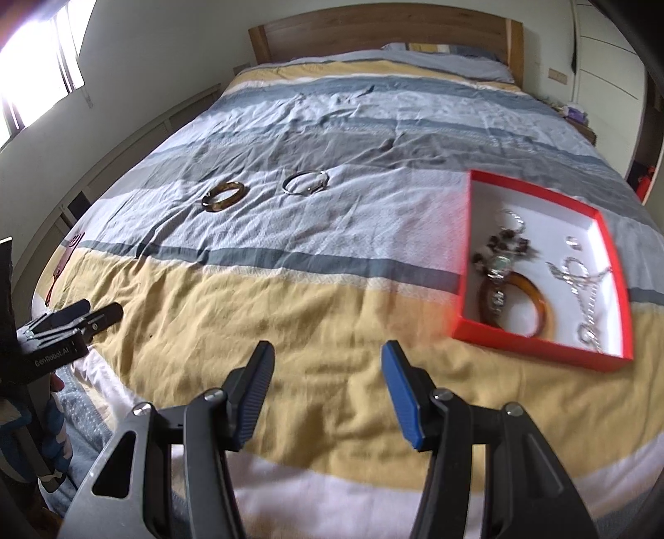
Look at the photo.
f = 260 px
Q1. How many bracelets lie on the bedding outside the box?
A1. Two bracelets lie outside the box.

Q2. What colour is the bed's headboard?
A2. Wooden brown.

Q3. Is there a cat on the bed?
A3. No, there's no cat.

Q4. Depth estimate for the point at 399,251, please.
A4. The point at 399,251 sits 249 mm from the camera.

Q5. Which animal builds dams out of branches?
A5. Beavers build dams out of branches and mud.

